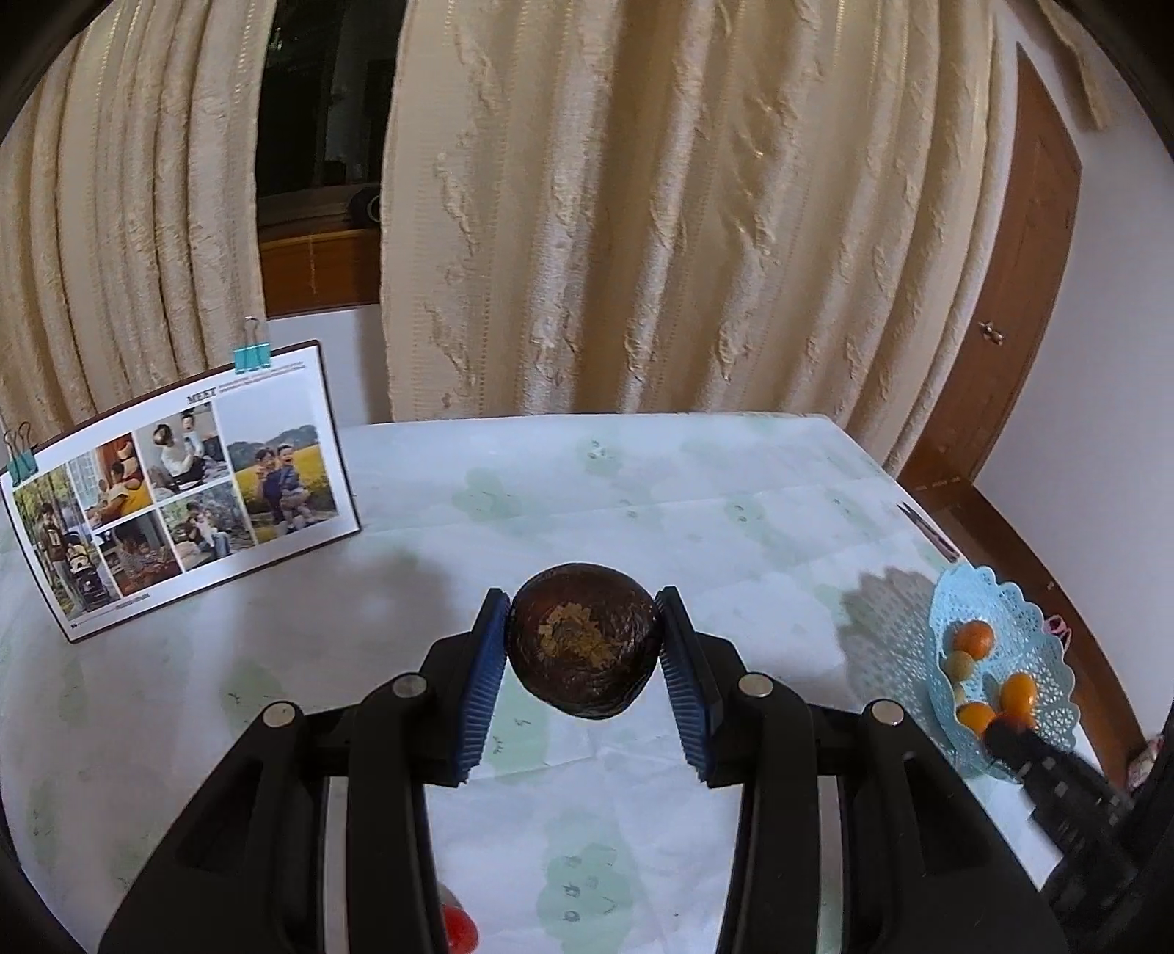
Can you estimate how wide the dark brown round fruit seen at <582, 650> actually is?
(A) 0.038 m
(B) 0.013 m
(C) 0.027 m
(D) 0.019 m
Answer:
(A)
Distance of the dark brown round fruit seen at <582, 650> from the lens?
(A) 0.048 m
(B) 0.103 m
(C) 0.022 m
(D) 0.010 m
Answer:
(B)
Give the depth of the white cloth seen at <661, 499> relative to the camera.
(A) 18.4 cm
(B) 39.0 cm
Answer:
(B)
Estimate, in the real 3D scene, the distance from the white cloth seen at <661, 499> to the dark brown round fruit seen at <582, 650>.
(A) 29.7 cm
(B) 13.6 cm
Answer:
(A)
